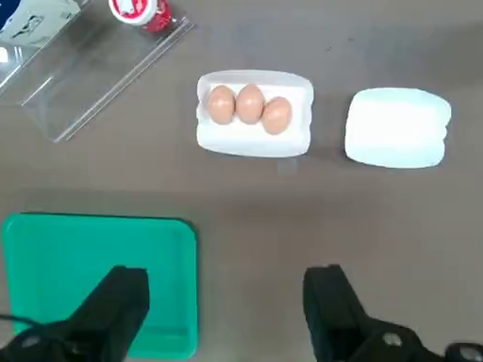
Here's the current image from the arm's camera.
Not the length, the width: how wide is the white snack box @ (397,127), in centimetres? 14.5 centimetres
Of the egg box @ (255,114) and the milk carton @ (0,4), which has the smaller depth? the milk carton
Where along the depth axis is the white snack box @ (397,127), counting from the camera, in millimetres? 539 millimetres
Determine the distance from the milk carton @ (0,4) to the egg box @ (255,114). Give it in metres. 0.324 metres
